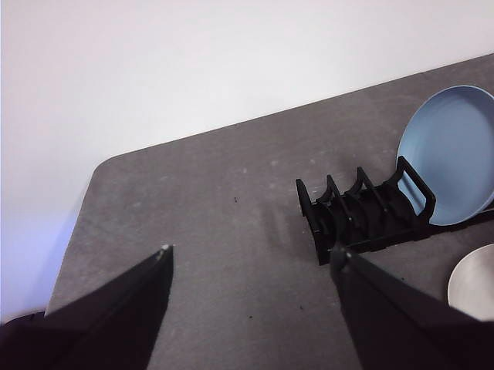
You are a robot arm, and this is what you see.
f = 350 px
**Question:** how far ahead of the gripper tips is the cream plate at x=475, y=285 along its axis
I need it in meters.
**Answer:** 0.266 m.

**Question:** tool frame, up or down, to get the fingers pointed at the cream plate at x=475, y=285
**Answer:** Down.

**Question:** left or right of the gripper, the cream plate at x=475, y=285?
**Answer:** Right.

